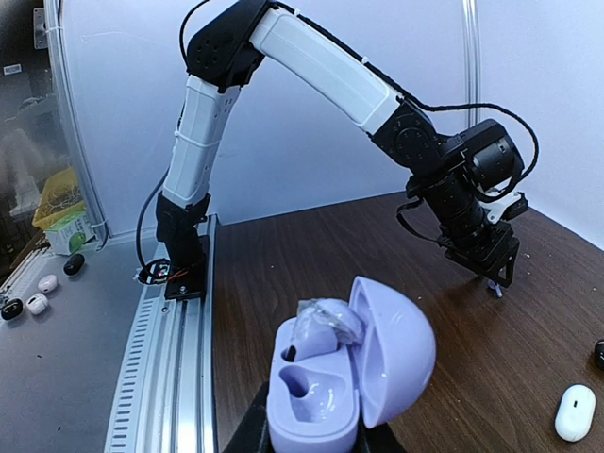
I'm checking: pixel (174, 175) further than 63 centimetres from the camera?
no
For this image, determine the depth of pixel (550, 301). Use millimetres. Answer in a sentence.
Measured from the camera, pixel (550, 301) is 363 millimetres away.
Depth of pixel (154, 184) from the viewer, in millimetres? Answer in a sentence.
From the lens, pixel (154, 184) is about 679 millimetres away.
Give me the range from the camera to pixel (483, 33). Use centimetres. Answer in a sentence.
The distance between the lens and pixel (483, 33) is 65.2 centimetres.
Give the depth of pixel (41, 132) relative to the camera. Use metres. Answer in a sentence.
Pixel (41, 132) lies at roughly 0.853 metres from the camera.
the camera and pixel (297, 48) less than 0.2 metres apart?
no
